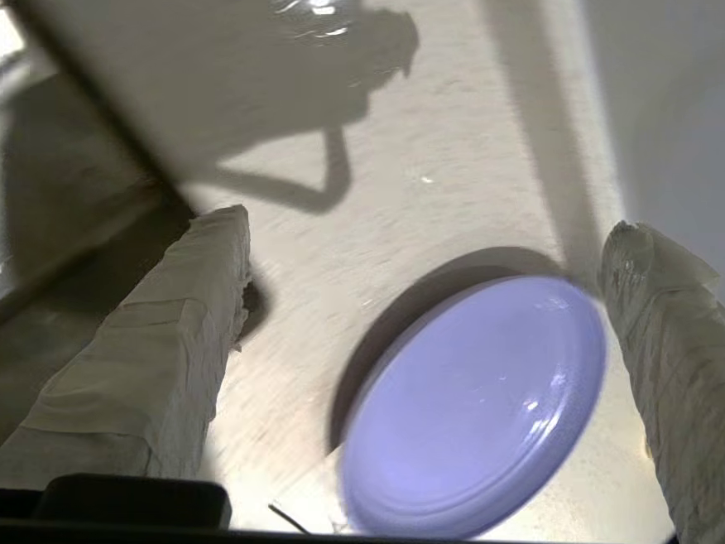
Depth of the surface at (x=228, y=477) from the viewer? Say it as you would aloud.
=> Two hundred ninety-two millimetres
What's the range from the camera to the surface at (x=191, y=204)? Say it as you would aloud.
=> Two hundred forty millimetres
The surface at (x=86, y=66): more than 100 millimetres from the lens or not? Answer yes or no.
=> Yes
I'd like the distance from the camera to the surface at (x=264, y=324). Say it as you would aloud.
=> Two hundred seventy-one millimetres
